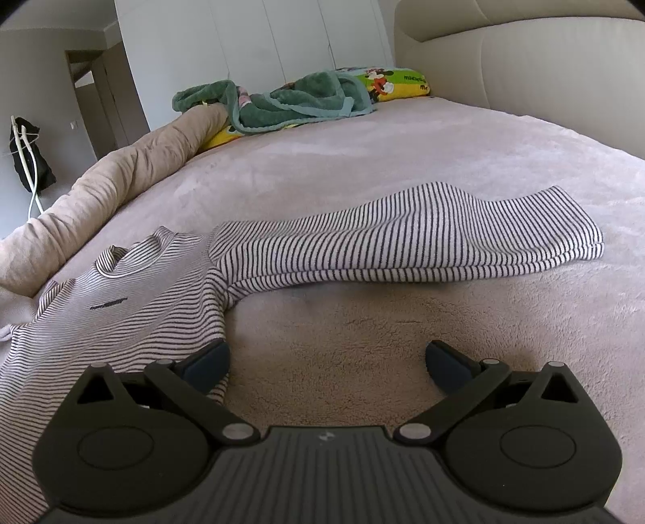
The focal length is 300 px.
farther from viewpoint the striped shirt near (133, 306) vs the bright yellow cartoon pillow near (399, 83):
The bright yellow cartoon pillow
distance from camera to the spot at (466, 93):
0.786m
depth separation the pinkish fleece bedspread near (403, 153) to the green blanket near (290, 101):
0.542m
